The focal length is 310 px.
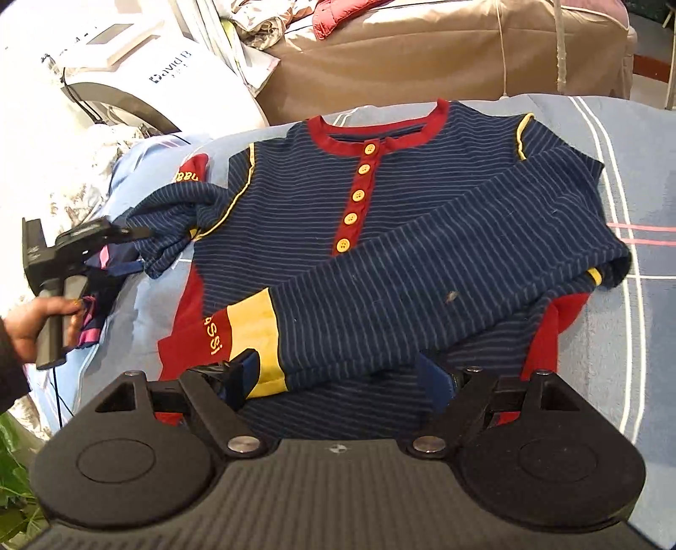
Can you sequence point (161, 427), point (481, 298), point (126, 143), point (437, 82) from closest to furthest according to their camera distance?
point (161, 427)
point (481, 298)
point (126, 143)
point (437, 82)

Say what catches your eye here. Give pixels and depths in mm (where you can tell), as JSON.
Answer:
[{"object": "blue cloth", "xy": [633, 177]}, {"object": "shirt", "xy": [380, 237], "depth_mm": 232}, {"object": "placket", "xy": [359, 194], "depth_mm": 269}]

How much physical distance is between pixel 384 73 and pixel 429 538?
1.150 m

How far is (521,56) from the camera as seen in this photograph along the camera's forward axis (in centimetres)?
66.6

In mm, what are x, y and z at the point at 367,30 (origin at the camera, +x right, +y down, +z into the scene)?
(110, -786, 760)

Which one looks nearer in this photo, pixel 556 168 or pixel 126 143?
pixel 556 168

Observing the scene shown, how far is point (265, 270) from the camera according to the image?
27.5 centimetres

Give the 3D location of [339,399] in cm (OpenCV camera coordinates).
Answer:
(0.4, 7.9, 19.6)

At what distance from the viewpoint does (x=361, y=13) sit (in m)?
0.742

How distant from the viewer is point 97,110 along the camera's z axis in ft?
2.235

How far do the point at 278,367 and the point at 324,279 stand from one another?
0.074m

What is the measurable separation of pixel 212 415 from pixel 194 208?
34.2 cm

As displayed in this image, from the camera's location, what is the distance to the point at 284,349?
22.5 cm

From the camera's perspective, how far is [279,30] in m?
0.825

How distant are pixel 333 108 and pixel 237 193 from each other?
95.2cm

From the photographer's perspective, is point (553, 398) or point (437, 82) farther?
point (437, 82)

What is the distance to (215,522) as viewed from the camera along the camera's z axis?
3.5 centimetres

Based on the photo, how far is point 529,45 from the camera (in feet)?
2.030
